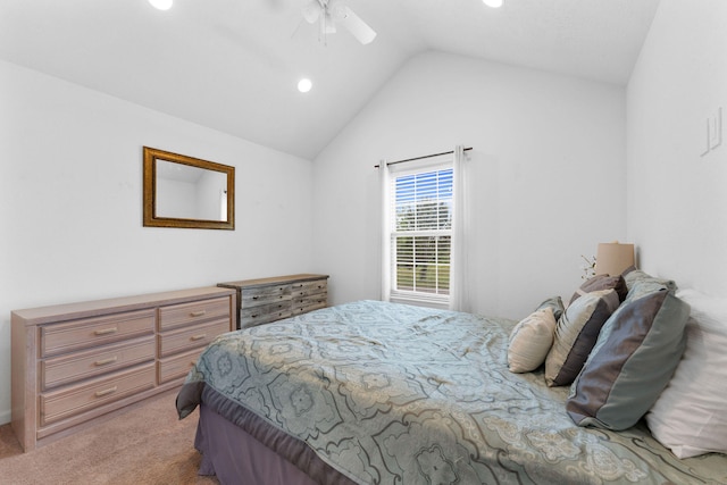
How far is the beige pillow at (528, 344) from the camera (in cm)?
136.0
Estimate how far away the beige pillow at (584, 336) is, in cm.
120.2
